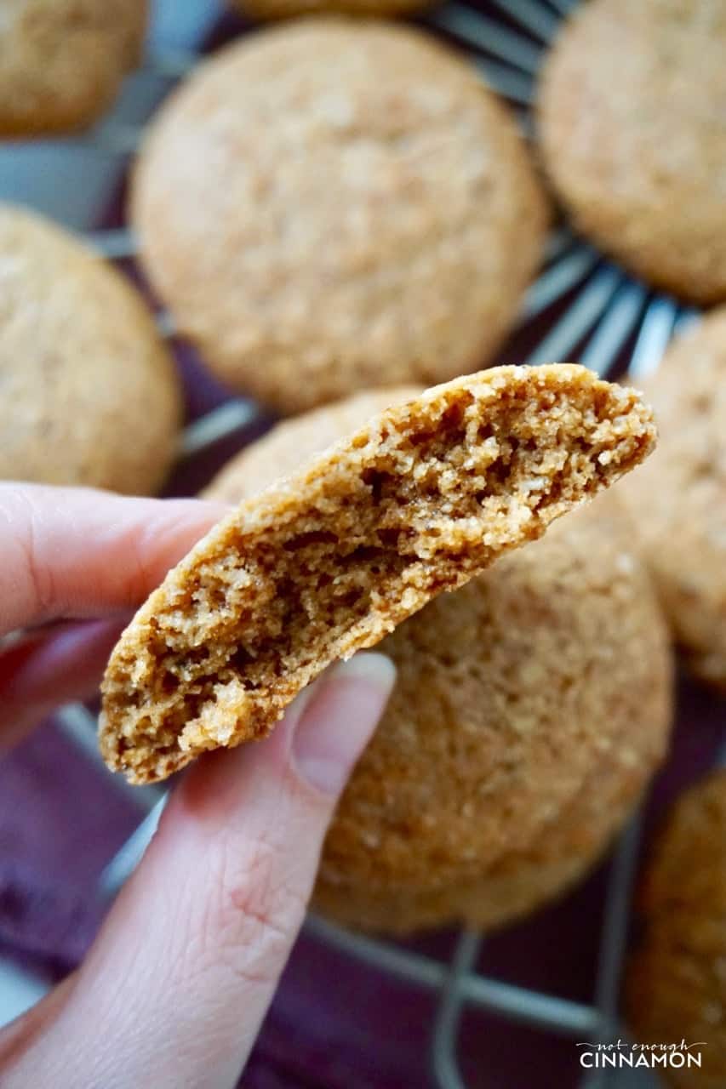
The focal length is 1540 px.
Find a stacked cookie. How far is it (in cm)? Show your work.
Pixel: (337, 211)
Edges: (134, 179), (540, 248)
Size in the image = √((540 − 134)² + (248 − 179)²) = 412 px
Real size ≈ 6.9 cm
Distance from the camera = focal length × real size / size in the image = 1540 × 6.9 / 412 = 25.8 cm
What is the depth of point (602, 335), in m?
0.29
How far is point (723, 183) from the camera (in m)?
0.25
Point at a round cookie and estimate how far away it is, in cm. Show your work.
Pixel: (494, 718)
Edges: (403, 391), (481, 922)
Size in the image = √((481 − 403)² + (922 − 391)²) = 537 px
Real size ≈ 6.9 cm
Distance from the camera = focal length × real size / size in the image = 1540 × 6.9 / 537 = 19.8 cm
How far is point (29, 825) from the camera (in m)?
0.26
